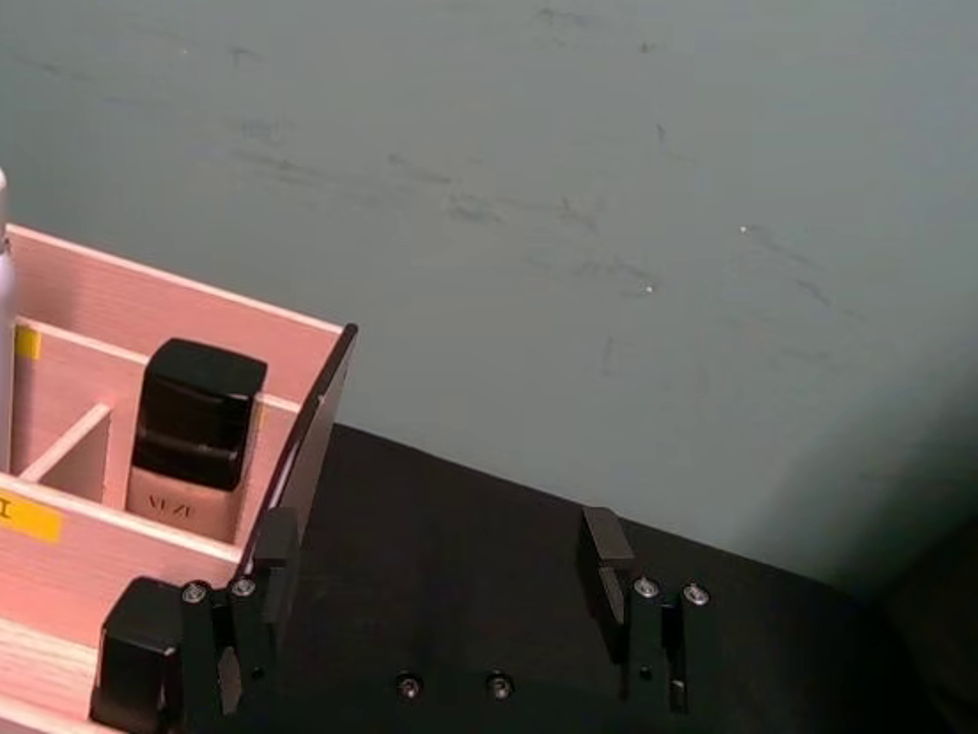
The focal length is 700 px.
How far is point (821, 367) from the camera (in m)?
0.431
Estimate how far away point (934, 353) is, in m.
0.416
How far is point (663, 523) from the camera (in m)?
0.492
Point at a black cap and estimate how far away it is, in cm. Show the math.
Location: (201, 387)
Endpoints: (180, 480), (212, 345)
Apparent span = √((212 - 180)² + (480 - 345)²) = 139 px
Physical span ≈ 4.8 cm
Distance = focal length · physical span / apparent span = 700 · 4.8 / 139 = 24.2 cm
